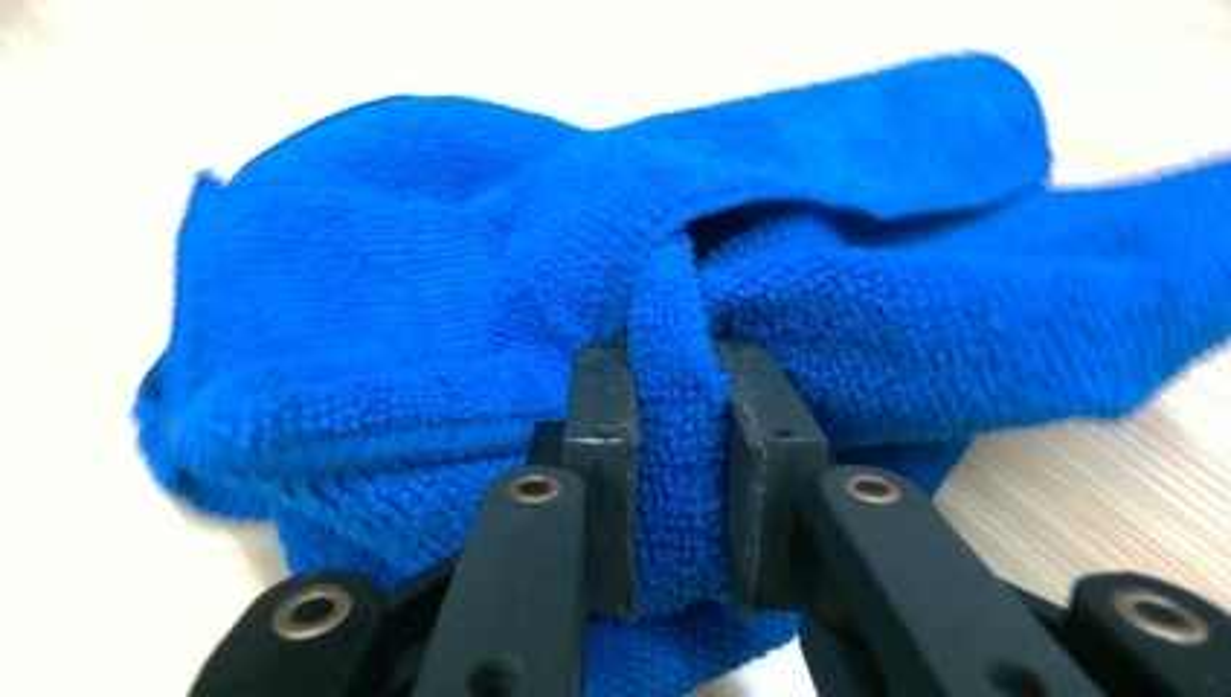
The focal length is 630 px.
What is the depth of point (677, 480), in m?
0.08
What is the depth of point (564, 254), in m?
0.10
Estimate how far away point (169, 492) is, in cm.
12.2
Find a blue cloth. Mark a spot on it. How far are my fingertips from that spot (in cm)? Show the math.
Where the fingertips would meet: at (664, 384), depth ≈ 11.2 cm
Blue cloth: at (831, 222), depth ≈ 10.3 cm
Ahead = object depth − fingertip depth = 10.3 − 11.2 = -0.9 cm
Right of the fingertips ≈ 2.7 cm
Down from the fingertips ≈ -2.7 cm
Straight-line distance = √(ahead² + right² + down²) = √((-0.9)² + 2.7² + (-2.7)²) = 3.9 cm
